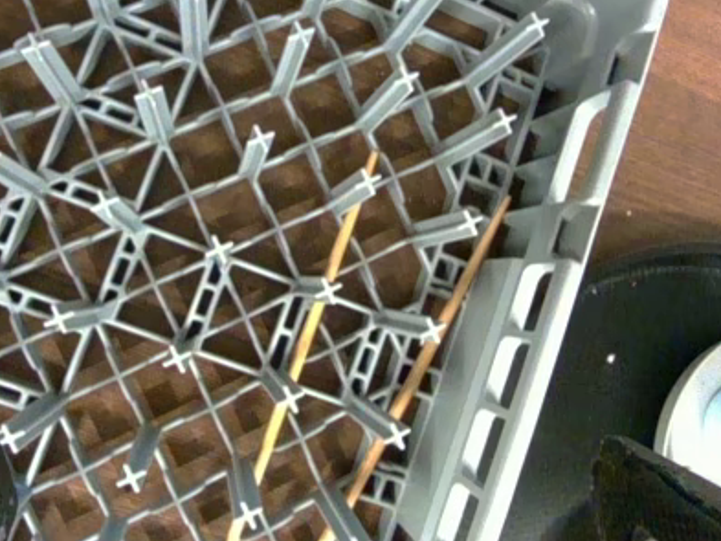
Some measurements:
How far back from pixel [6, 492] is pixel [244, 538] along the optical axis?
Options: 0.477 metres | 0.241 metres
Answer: 0.241 metres
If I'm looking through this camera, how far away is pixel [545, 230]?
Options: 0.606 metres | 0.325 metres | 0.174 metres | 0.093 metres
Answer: 0.325 metres
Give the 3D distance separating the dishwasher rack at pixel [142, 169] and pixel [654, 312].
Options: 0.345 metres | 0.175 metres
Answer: 0.345 metres
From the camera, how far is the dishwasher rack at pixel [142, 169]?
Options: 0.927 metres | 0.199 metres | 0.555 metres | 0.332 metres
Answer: 0.332 metres
